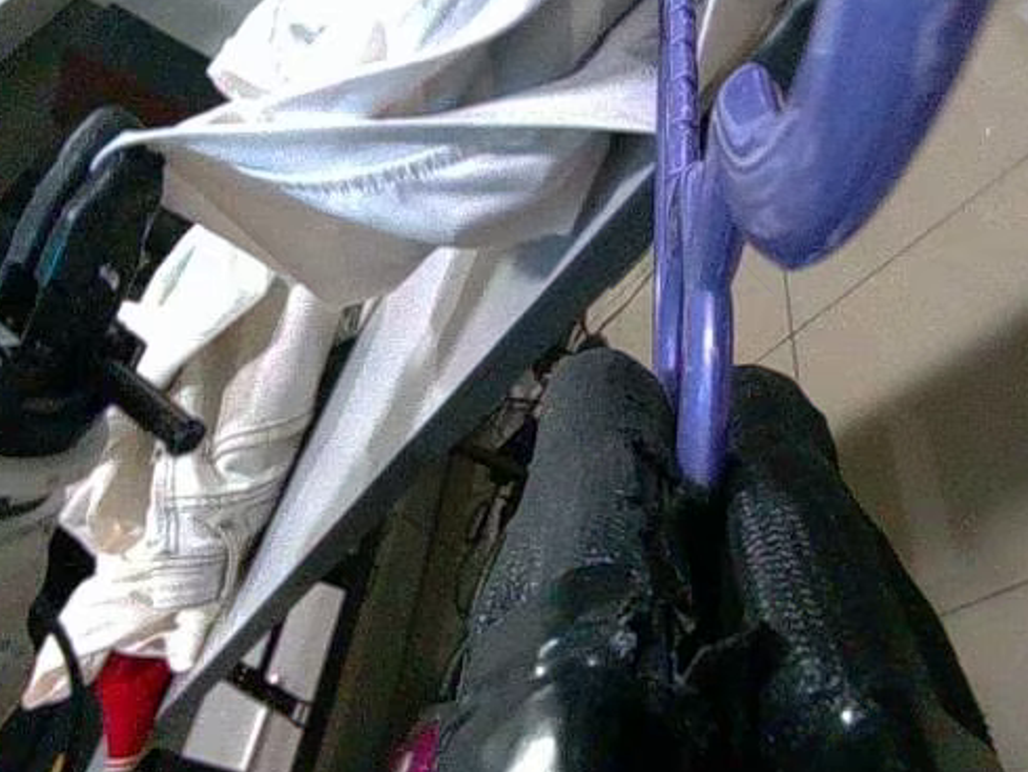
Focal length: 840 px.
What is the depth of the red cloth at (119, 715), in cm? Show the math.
Actual size: about 8.0 cm
Edge pixels: (107, 749), (141, 659)
Size in pixels = sqrt((141 - 107)^2 + (749 - 659)^2) = 96 px
Distance = focal length * actual size / size in pixels = 840 * 8.0 / 96 = 70.0 cm
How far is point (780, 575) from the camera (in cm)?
6.1
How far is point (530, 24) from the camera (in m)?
0.248
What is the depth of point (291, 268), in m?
0.315
